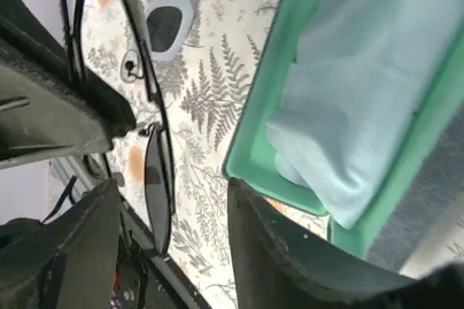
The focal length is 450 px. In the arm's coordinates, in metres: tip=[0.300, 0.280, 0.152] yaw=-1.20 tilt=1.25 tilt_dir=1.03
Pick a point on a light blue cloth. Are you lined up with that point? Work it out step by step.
Light blue cloth: pixel (376, 40)
Where the gripper would land if it went straight down: (405, 170)
Gap right in the picture ≈ -0.009 m
Gap up in the picture ≈ 0.060 m
Picture right, in the arm's axes = (cos(yaw), sin(yaw)) = (cos(-1.20), sin(-1.20)) = (0.362, -0.932)
Picture up, in the arm's axes = (-sin(yaw), cos(yaw)) = (0.932, 0.362)
Move = gap right × picture right + gap up × picture up = -0.009 × (0.362, -0.932) + 0.060 × (0.932, 0.362) = (0.053, 0.030) m
New position = tip + move = (0.300, 0.280) + (0.053, 0.030) = (0.353, 0.310) m
Length of the move = √(0.053² + 0.030²) = 0.061 m
Lined up (within 0.02 m)? 0.061 ≥ 0.02, so no
